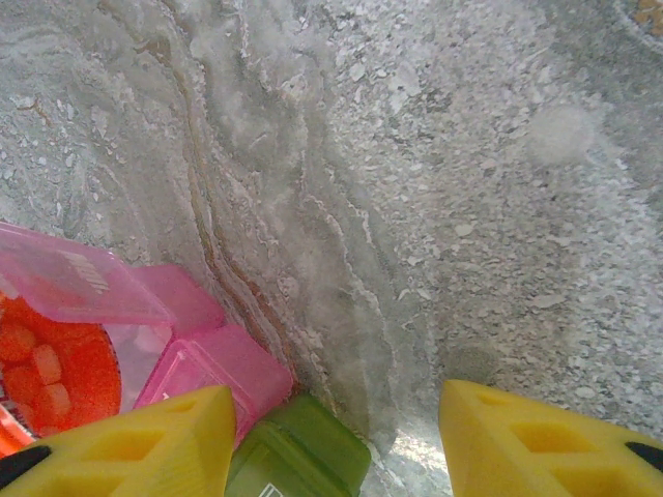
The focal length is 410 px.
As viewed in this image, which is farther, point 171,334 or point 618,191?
point 171,334

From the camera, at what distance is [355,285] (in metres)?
0.103

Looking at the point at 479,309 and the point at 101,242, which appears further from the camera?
the point at 101,242

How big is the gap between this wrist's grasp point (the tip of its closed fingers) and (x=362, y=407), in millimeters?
15

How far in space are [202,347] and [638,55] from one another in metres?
0.113

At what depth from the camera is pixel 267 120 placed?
0.110 metres

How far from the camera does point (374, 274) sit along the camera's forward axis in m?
0.101

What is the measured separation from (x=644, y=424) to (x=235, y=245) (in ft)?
0.343

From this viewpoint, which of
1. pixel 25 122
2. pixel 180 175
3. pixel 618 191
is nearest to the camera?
pixel 618 191

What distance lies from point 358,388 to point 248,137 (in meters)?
0.075

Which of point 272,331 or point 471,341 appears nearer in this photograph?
point 471,341

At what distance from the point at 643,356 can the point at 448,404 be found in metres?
0.040

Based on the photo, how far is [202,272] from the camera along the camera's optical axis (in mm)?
124

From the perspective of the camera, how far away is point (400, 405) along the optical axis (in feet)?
0.333

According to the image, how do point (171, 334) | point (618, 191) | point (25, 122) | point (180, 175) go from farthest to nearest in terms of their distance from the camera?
1. point (25, 122)
2. point (180, 175)
3. point (171, 334)
4. point (618, 191)

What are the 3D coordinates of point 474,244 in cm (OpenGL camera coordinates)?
(3.2, 0.1, -9.1)

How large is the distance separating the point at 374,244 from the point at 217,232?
0.049 metres

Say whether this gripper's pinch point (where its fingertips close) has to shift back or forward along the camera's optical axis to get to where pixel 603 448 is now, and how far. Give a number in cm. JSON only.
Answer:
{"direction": "back", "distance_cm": 3.2}

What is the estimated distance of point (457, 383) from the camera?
0.087 meters

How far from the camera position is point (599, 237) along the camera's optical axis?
81 mm

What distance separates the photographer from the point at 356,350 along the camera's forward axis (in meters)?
0.105

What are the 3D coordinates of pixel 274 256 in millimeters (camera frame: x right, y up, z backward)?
(-16, -2, -113)

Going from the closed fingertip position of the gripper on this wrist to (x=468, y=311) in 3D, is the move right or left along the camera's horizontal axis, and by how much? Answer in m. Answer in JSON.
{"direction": "right", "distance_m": 0.030}

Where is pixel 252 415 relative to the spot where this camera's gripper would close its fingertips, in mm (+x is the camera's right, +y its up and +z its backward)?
(-20, -4, -1)

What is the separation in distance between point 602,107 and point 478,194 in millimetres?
28

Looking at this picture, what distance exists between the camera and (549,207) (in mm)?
84

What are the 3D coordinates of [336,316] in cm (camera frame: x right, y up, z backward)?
(0.1, -1.8, -10.7)
